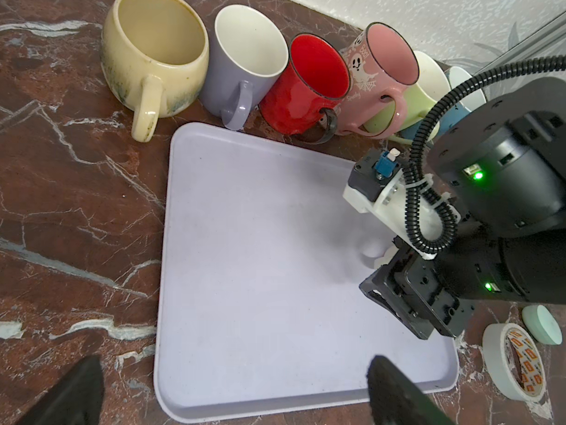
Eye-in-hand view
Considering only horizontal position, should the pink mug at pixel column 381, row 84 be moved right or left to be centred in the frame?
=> Left
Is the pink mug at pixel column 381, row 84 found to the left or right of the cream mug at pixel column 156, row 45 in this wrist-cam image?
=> Right
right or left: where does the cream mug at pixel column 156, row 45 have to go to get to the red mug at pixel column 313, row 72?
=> Right
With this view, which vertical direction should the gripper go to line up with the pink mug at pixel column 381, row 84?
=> Up
